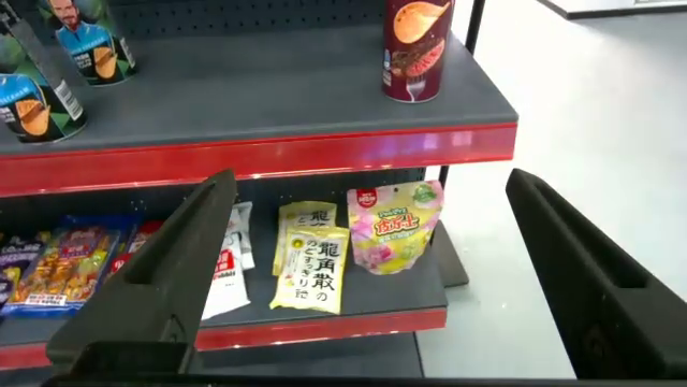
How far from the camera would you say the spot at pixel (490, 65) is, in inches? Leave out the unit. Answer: 96.0
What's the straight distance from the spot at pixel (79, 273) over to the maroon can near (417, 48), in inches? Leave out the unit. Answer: 29.9
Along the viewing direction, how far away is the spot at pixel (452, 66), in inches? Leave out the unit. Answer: 17.8
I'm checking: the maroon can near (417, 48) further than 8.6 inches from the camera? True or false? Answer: True.
